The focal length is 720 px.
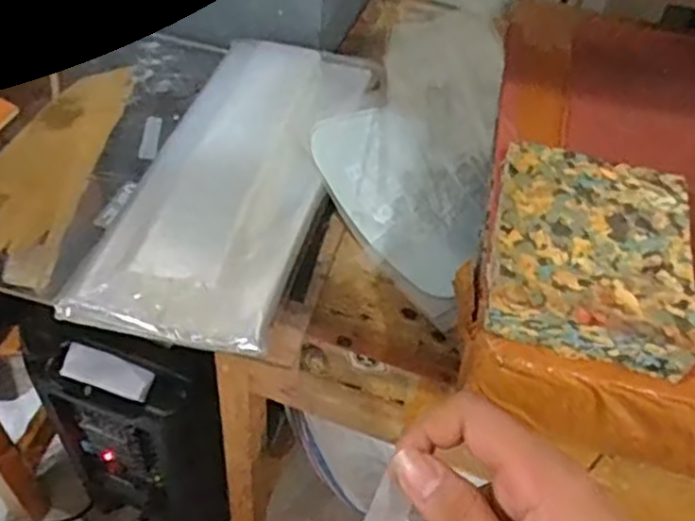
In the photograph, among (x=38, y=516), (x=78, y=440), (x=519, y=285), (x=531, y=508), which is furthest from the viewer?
(x=38, y=516)

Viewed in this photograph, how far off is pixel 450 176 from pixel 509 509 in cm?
42.7

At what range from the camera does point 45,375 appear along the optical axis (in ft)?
2.940

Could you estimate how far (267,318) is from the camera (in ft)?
1.702

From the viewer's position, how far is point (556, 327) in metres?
0.370

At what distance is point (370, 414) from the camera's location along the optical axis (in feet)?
2.083

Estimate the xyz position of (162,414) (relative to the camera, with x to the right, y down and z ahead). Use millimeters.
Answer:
(-224, 187, 879)

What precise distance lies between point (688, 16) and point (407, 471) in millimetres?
535

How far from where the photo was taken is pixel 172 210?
0.586 meters

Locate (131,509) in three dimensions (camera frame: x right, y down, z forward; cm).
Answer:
(-34.8, 40.2, 117.0)

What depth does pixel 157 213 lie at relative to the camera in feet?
1.922

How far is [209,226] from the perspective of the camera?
1.858 feet

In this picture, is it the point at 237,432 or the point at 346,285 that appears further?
the point at 237,432

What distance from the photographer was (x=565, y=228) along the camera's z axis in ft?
1.337

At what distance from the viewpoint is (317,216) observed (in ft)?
1.941

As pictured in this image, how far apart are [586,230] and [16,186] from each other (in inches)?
18.42

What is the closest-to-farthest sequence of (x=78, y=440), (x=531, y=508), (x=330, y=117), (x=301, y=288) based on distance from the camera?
(x=531, y=508) → (x=301, y=288) → (x=330, y=117) → (x=78, y=440)

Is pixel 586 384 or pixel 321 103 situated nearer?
pixel 586 384

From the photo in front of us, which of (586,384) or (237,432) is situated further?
(237,432)

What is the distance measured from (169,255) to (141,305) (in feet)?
0.157

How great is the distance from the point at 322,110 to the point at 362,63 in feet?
0.360

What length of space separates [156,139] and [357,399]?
0.979ft

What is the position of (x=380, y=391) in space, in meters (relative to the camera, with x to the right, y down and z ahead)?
(0.027, 0.110, 0.608)
